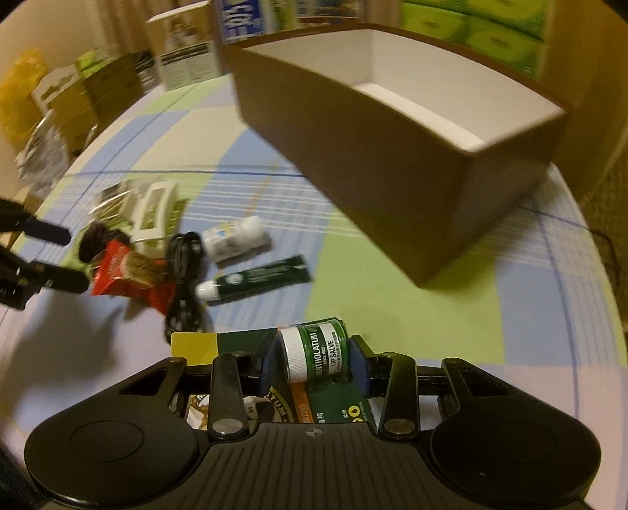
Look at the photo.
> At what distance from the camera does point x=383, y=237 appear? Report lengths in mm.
roughly 218 millimetres
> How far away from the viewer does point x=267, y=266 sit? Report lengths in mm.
roughly 217 millimetres
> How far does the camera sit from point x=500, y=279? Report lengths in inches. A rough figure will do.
roughly 8 inches
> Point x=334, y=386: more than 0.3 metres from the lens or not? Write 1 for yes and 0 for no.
0
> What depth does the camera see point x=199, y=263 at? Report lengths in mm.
roughly 224 millimetres
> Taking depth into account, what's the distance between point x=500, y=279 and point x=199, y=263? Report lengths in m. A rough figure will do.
roughly 0.25 metres
